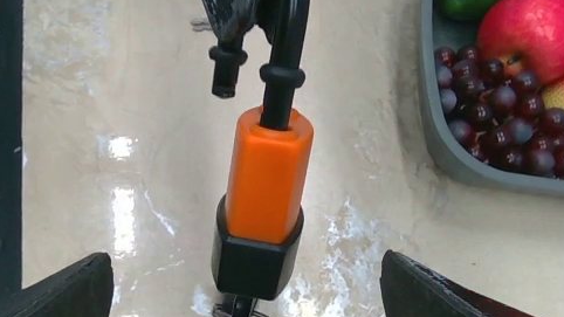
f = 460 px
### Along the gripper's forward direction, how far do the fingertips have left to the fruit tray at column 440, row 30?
30.7 cm

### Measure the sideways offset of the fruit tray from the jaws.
Right: 17.3 cm

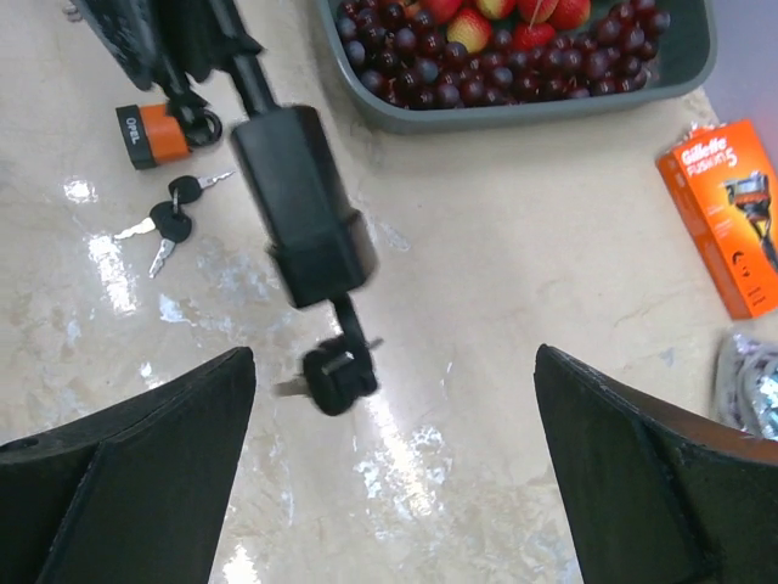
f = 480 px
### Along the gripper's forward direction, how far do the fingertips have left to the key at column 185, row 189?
22.4 cm

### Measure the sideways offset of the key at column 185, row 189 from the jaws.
Left: 16.7 cm

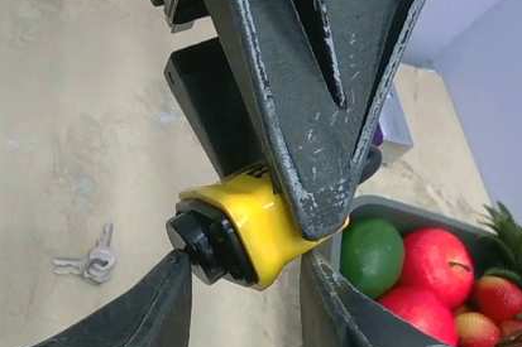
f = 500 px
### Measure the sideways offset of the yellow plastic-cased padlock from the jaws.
Right: 0.6 cm

